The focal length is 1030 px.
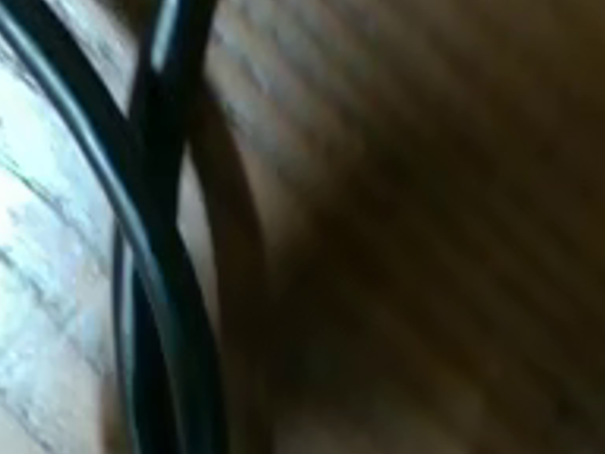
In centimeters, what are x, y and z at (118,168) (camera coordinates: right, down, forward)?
(-1.7, -0.5, 9.2)

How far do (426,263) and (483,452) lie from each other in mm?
21

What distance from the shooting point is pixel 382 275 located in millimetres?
99

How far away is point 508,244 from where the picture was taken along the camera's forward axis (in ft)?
0.32

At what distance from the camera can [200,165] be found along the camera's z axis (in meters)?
0.10

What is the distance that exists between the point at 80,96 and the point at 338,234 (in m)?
0.03

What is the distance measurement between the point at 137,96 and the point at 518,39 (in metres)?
0.03

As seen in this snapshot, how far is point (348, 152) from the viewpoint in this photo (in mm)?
95

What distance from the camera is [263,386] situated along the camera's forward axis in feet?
0.34

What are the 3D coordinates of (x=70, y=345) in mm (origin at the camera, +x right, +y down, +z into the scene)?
(-24, 12, 103)

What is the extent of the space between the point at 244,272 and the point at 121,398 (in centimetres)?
1.9

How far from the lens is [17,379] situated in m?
0.10

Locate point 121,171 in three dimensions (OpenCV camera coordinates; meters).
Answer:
(-0.017, -0.005, 0.092)

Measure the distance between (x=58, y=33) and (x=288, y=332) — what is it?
0.04 meters

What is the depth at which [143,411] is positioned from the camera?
10.3cm

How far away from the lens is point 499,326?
3.96 inches

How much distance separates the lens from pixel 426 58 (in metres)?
0.09
